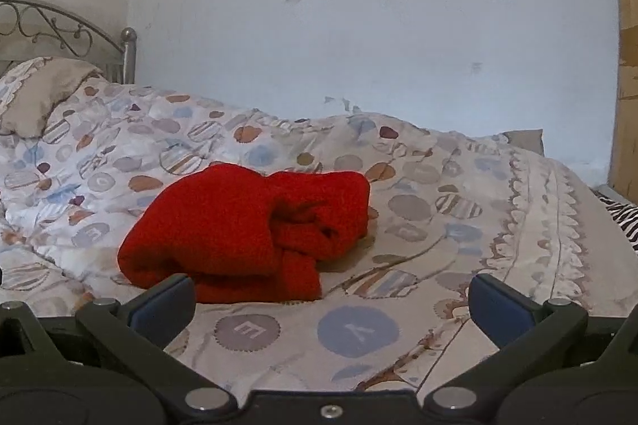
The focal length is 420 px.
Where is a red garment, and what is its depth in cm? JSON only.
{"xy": [249, 235], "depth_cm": 35.9}
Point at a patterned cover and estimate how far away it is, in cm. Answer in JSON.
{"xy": [457, 205], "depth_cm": 65.7}
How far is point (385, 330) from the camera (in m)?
0.322
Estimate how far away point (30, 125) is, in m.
0.840
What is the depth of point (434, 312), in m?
0.345
